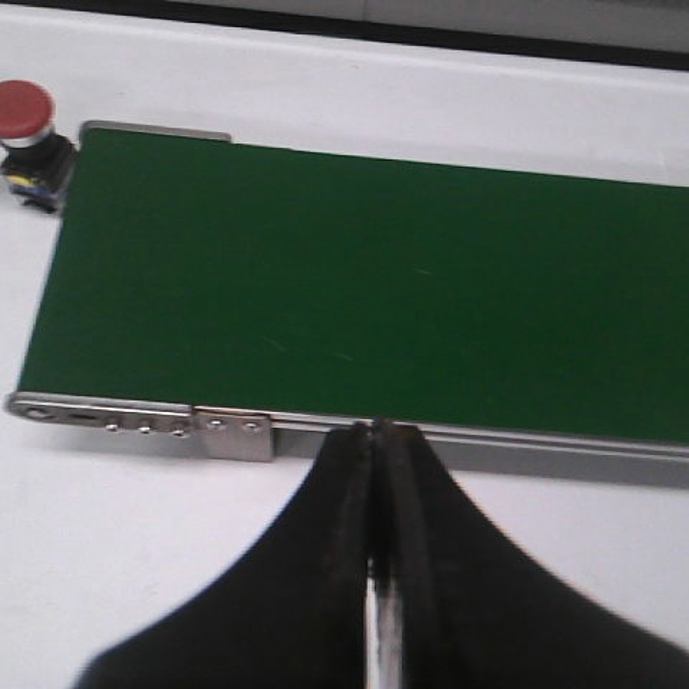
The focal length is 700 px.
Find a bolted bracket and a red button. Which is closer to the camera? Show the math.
Bolted bracket: at (231, 434), depth ≈ 33.2 cm
Red button: at (15, 108), depth ≈ 36.9 cm
Compare the depths: 33.2 < 36.9
Closer to the camera: bolted bracket
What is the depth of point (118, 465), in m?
0.363
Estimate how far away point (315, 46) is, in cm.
51.3
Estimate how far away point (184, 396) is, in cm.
31.2
